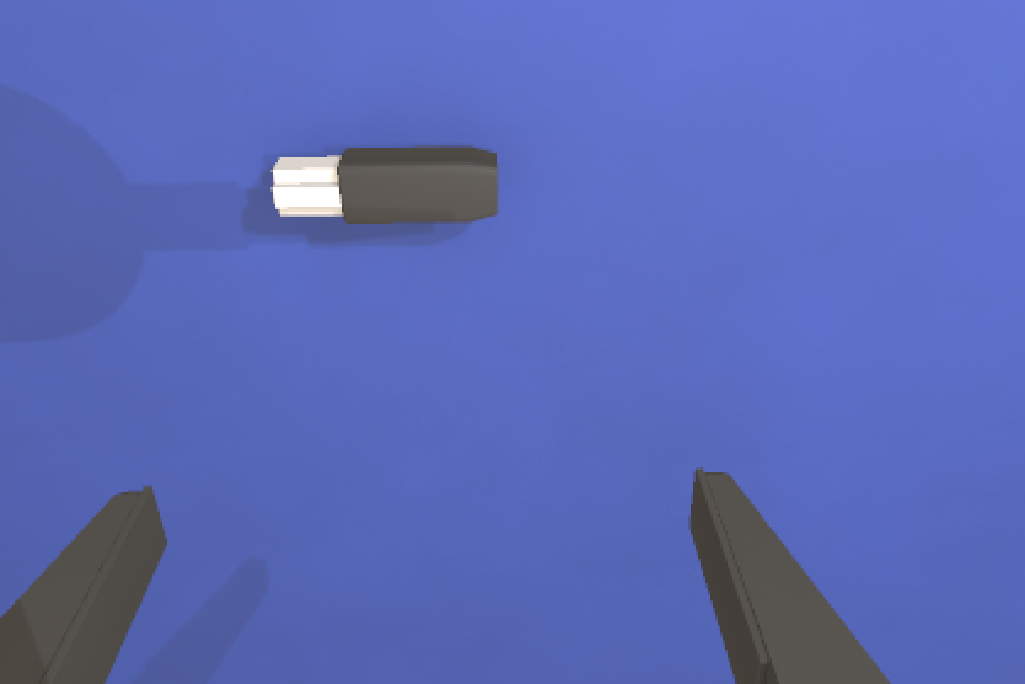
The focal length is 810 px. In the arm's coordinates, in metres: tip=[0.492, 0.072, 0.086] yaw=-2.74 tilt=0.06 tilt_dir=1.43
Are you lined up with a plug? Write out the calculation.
Plug: pixel (389, 185)
Spot straight below the gripper: (461, 215)
Offset right in the image ≈ -0.015 m
Offset up in the image ≈ 0.008 m
Image right, in the arm's axes = (cos(yaw), sin(yaw)) = (cos(-2.74), sin(-2.74)) = (-0.920, -0.391)
Image up, in the arm's axes = (-sin(yaw), cos(yaw)) = (0.391, -0.920)
Move = offset right · image right + offset up · image up = -0.015 · (-0.920, -0.391) + 0.008 · (0.391, -0.920) = (0.017, -0.001) m
New position = tip + move = (0.492, 0.072) + (0.017, -0.001) = (0.509, 0.071) m
Length of the move = √(0.017² + (-0.001)²) = 0.017 m
Lined up (within 0.02 m)? 0.017 < 0.02, so yes
